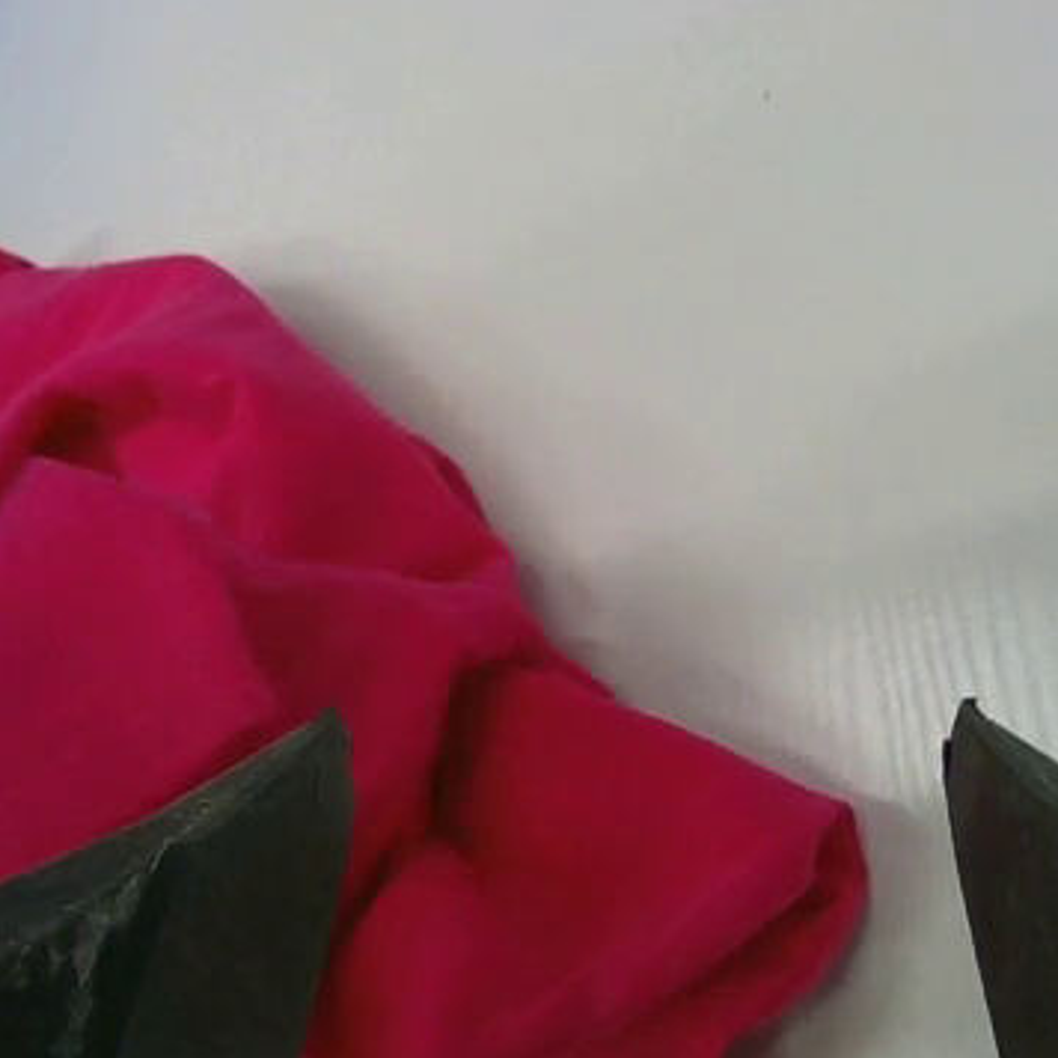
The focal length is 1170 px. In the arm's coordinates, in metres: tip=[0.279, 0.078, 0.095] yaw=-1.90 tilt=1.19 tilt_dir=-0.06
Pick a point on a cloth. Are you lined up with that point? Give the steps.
Cloth: pixel (81, 536)
Where the gripper would land if it went straight down: (903, 782)
Error right in the picture ≈ -0.104 m
Error up in the picture ≈ 0.042 m
Picture right, in the arm's axes = (cos(yaw), sin(yaw)) = (cos(-1.90), sin(-1.90)) = (-0.323, -0.946)
Picture up, in the arm's axes = (-sin(yaw), cos(yaw)) = (0.946, -0.323)
Move = error right · picture right + error up · picture up = -0.104 · (-0.323, -0.946) + 0.042 · (0.946, -0.323) = (0.073, 0.085) m
Goal = tip + move = (0.279, 0.078) + (0.073, 0.085) = (0.352, 0.163) m
Length of the move = √(0.073² + 0.085²) = 0.112 m
Lined up (within 0.02 m)? 0.112 ≥ 0.02, so no
